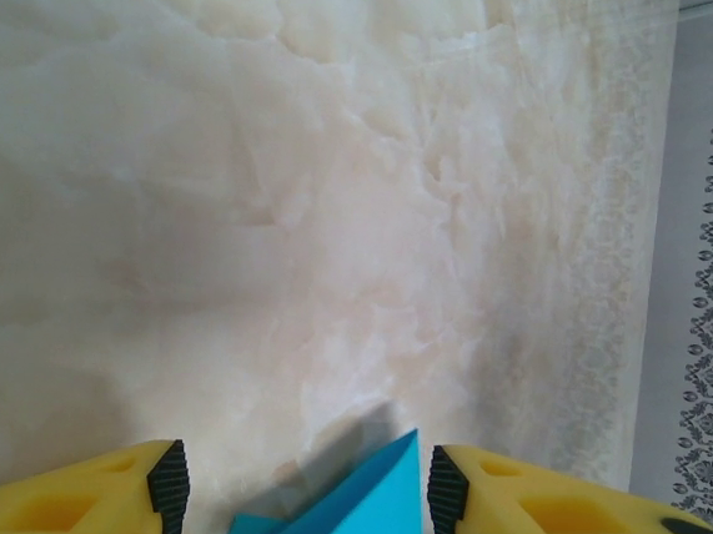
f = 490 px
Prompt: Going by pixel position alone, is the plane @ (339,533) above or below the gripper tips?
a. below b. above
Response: a.

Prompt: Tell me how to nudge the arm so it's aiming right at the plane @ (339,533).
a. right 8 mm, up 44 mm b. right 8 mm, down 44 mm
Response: b.

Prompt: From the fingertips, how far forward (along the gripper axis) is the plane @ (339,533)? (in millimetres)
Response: 19 mm

